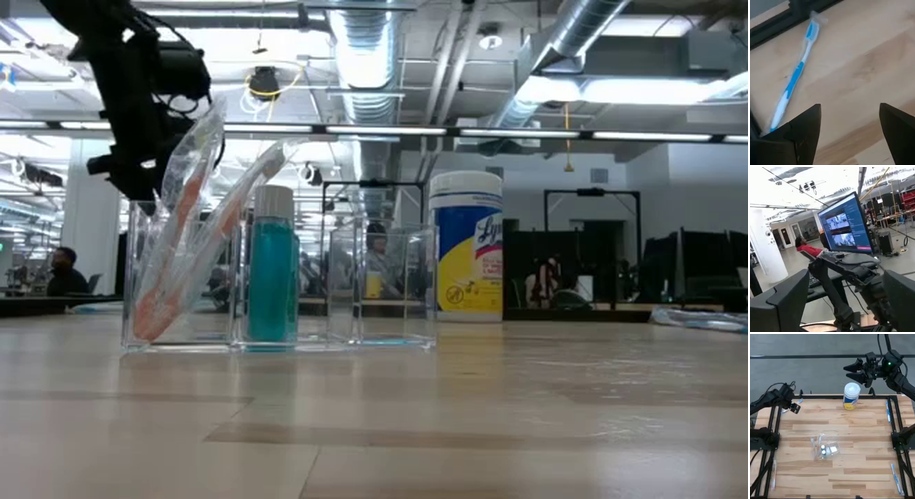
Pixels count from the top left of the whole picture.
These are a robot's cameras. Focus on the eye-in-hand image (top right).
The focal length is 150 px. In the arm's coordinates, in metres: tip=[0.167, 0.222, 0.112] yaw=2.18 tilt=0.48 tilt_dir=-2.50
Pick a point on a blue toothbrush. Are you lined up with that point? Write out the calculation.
Blue toothbrush: at (796, 78)
Spot straight below the gripper: (846, 106)
Offset right in the image ≈ -0.080 m
Offset up in the image ≈ 0.044 m
Image right, in the arm's axes = (cos(yaw), sin(yaw)) = (cos(2.18), sin(2.18)) = (-0.572, 0.820)
Image up, in the arm's axes = (-sin(yaw), cos(yaw)) = (-0.820, -0.572)
Move = offset right × image right + offset up × image up = -0.080 × (-0.572, 0.820) + 0.044 × (-0.820, -0.572) = (0.010, -0.091) m
Target = tip + move = (0.167, 0.222) + (0.010, -0.091) = (0.177, 0.131) m
Distance to move = √(0.010² + (-0.091)²) = 0.092 m
Lined up (within 0.02 m)? 0.092 ≥ 0.02, so no
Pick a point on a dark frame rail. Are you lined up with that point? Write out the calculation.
Dark frame rail: at (751, 43)
Spot straight below the gripper: (846, 106)
Offset right in the image ≈ -0.149 m
Offset up in the image ≈ 0.096 m
Image right, in the arm's axes = (cos(yaw), sin(yaw)) = (cos(2.18), sin(2.18)) = (-0.572, 0.820)
Image up, in the arm's axes = (-sin(yaw), cos(yaw)) = (-0.820, -0.572)
Move = offset right × image right + offset up × image up = -0.149 × (-0.572, 0.820) + 0.096 × (-0.820, -0.572) = (0.007, -0.177) m
Target = tip + move = (0.167, 0.222) + (0.007, -0.177) = (0.174, 0.045) m
Distance to move = √(0.007² + (-0.177)²) = 0.177 m
Lined up (within 0.02 m)? 0.177 ≥ 0.02, so no
